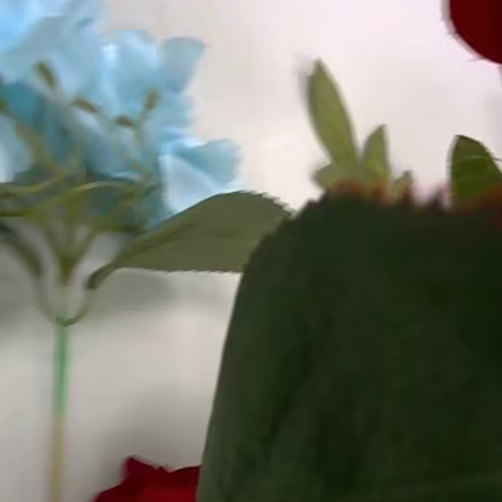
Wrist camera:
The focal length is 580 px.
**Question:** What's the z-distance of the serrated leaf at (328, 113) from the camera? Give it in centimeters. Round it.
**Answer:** Around 40cm.

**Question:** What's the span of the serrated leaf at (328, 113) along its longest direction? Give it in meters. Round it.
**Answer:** Around 0.07m.

